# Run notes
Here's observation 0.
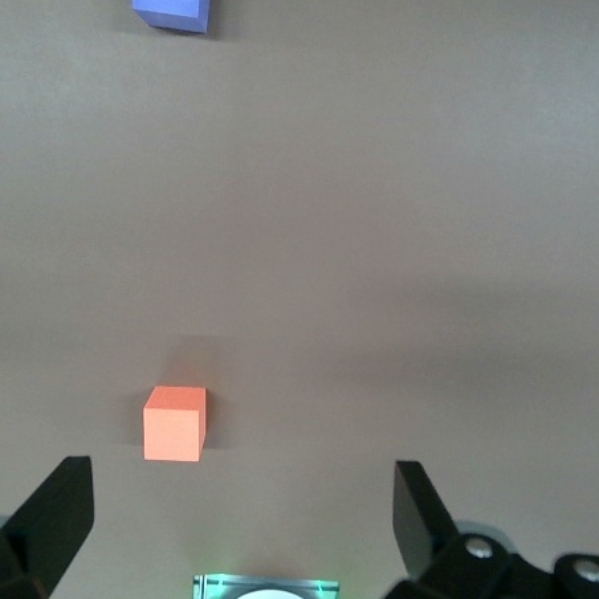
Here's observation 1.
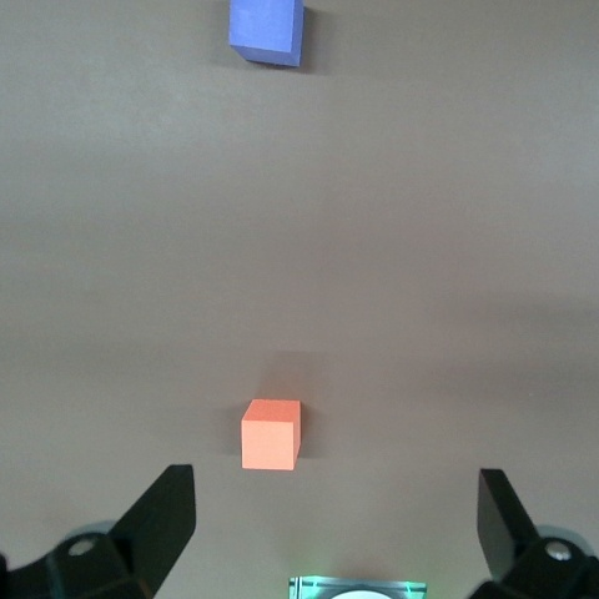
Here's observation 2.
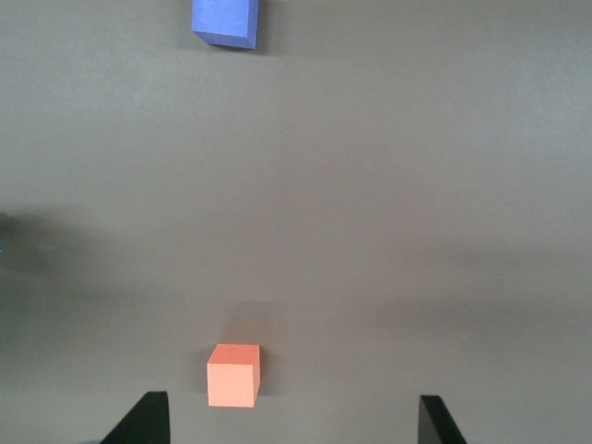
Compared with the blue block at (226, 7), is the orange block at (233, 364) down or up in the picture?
down
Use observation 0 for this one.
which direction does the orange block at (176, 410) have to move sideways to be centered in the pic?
right
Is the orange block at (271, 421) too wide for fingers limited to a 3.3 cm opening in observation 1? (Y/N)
Y
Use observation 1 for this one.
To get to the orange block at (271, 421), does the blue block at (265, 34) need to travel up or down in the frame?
down
